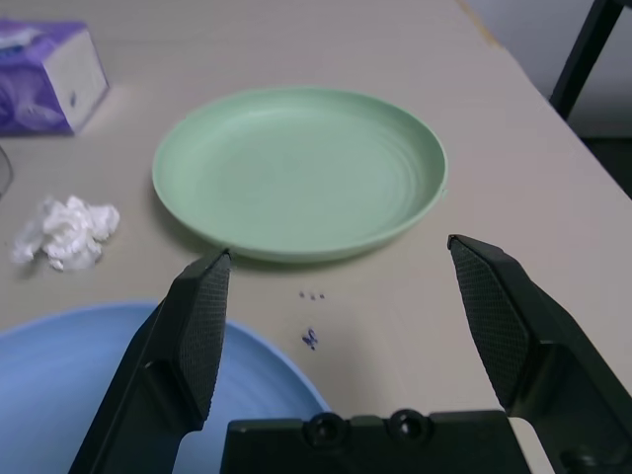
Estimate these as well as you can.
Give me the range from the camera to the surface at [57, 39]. 296 millimeters
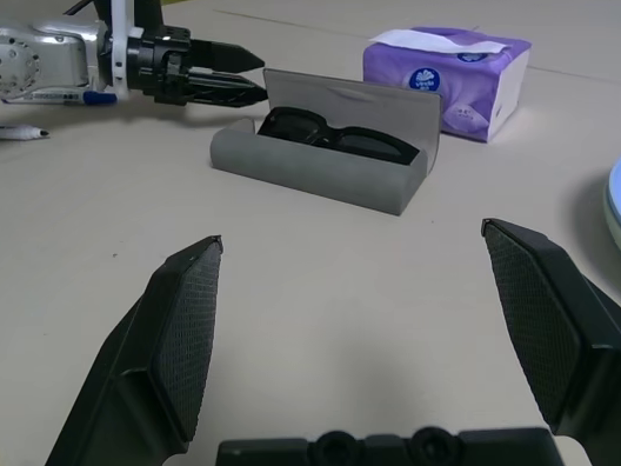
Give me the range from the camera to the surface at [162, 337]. 87 millimeters
